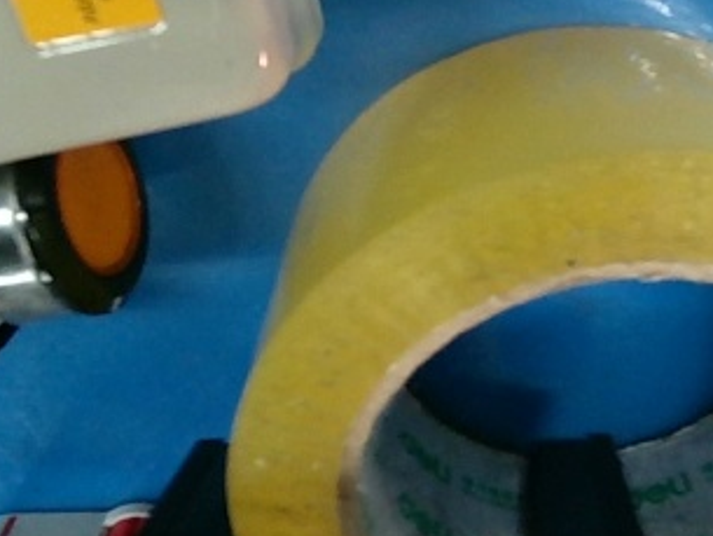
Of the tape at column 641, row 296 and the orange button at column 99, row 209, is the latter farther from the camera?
No
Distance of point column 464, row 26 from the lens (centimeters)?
14.0 cm
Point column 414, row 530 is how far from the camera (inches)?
6.0 in
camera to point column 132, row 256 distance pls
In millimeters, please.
149 mm
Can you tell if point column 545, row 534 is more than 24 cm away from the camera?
No
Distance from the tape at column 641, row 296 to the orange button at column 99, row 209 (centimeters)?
9.5 cm
